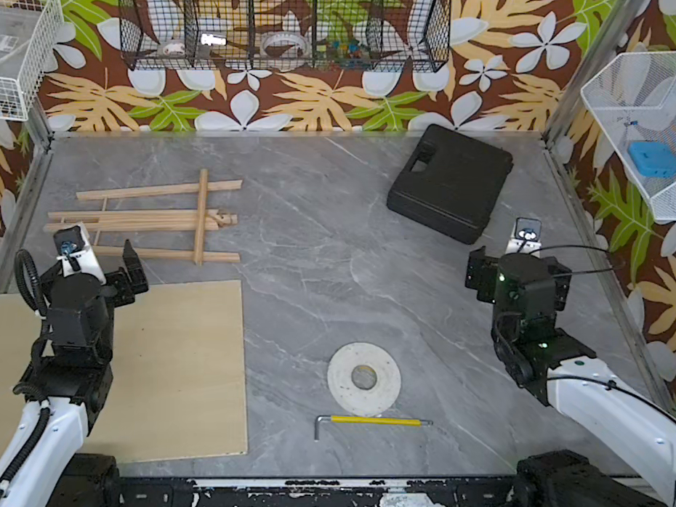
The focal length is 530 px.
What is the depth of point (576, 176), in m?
1.200
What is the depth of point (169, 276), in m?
1.001
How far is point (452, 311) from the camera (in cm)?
95.8
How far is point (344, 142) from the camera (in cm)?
122.4
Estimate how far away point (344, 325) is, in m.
0.944
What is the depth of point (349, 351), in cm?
90.5
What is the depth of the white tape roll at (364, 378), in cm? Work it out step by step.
Edge pixels: (338, 404), (389, 352)
Real size ≈ 12.3 cm
Apparent size = √((389 - 338)² + (404 - 352)²) = 73 px
Distance = focal length · real size / apparent size = 530 · 12.3 / 73 = 89.3 cm
